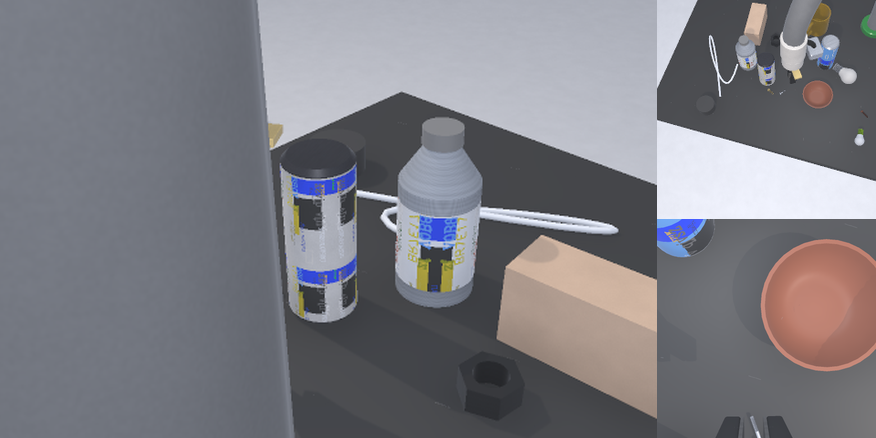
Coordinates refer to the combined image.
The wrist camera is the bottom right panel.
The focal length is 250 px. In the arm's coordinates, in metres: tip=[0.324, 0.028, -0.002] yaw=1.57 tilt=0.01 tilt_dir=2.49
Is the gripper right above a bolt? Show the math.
Bolt: pixel (755, 427)
Where the gripper would land: (752, 394)
Offset right in the picture ≈ 0.002 m
Offset up in the picture ≈ -0.026 m
Picture right, in the arm's axes = (cos(yaw), sin(yaw)) = (cos(1.57), sin(1.57)) = (0.001, 1.000)
Picture up, in the arm's axes = (-sin(yaw), cos(yaw)) = (-1.000, 0.001)
Move = offset right · picture right + offset up · picture up = 0.002 · (0.001, 1.000) + (-0.026) · (-1.000, 0.001) = (0.026, 0.002) m
Goal = tip + move = (0.324, 0.028) + (0.026, 0.002) = (0.350, 0.030) m
Length of the move = √(0.026² + 0.002²) = 0.026 m
Lined up (within 0.02 m)? 0.026 ≥ 0.02, so no
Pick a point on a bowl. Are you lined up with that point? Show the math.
Bowl: pixel (826, 305)
Where the gripper would land: (752, 394)
Offset right in the picture ≈ 0.062 m
Offset up in the picture ≈ 0.073 m
Picture right, in the arm's axes = (cos(yaw), sin(yaw)) = (cos(1.57), sin(1.57)) = (0.001, 1.000)
Picture up, in the arm's axes = (-sin(yaw), cos(yaw)) = (-1.000, 0.001)
Move = offset right · picture right + offset up · picture up = 0.062 · (0.001, 1.000) + 0.073 · (-1.000, 0.001) = (-0.073, 0.062) m
Goal = tip + move = (0.324, 0.028) + (-0.073, 0.062) = (0.251, 0.090) m
Length of the move = √((-0.073)² + 0.062²) = 0.096 m
Lined up (within 0.02 m)? 0.096 ≥ 0.02, so no
